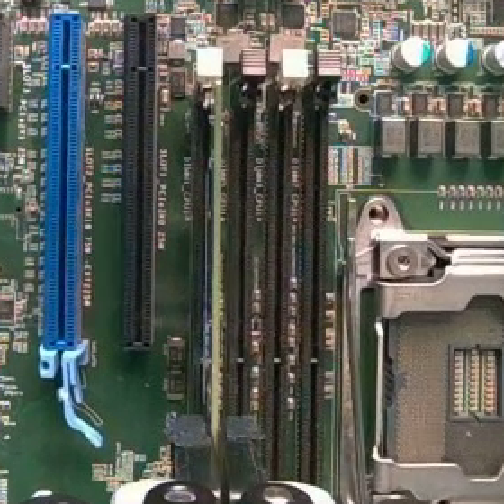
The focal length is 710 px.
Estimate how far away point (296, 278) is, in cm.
19.9
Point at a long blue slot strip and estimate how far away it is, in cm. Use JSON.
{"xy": [63, 177], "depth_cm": 19.2}
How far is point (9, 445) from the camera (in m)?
0.198
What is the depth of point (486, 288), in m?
0.194
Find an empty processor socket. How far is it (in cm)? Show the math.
Pixel: (477, 355)
Edges: (477, 299), (477, 476)
Size in pixels = 476 - 299 = 177 px
Physical size ≈ 5.0 cm
Distance = focal length * physical size / size in pixels = 710 * 5.0 / 177 = 20.1 cm
